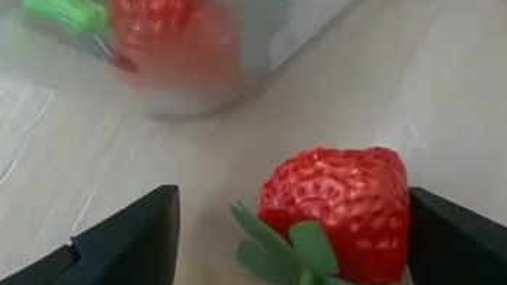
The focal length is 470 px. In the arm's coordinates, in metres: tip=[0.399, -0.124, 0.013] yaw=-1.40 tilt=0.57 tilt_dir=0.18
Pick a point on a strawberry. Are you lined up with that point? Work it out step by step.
Strawberry: at (339, 214)
Going straight down, the gripper lands at: (291, 205)
Offset right in the picture ≈ 0.007 m
Offset up in the picture ≈ -0.002 m
Picture right, in the arm's axes = (cos(yaw), sin(yaw)) = (cos(-1.40), sin(-1.40)) = (0.170, -0.985)
Picture up, in the arm's axes = (-sin(yaw), cos(yaw)) = (0.985, 0.170)
Move = offset right × picture right + offset up × picture up = 0.007 × (0.170, -0.985) + (-0.002) × (0.985, 0.170) = (-0.001, -0.007) m
New position = tip + move = (0.399, -0.124) + (-0.001, -0.007) = (0.398, -0.131) m
Length of the move = √((-0.001)² + (-0.007)²) = 0.007 m
Lined up (within 0.02 m)? 0.007 < 0.02, so yes
